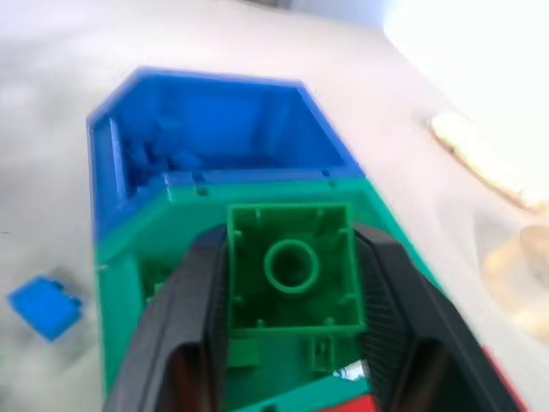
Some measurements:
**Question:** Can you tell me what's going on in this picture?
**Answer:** A gripper with dark fingers holds a square green toy block over a green bin, with a blue bin behind it and a small blue block lying on the pale surface to the left.

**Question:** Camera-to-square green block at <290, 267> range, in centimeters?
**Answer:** 8.8

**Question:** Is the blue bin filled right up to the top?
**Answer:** No, it just has some blue pieces lying low inside it.

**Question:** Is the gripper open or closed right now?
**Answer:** It is closed around a green block.

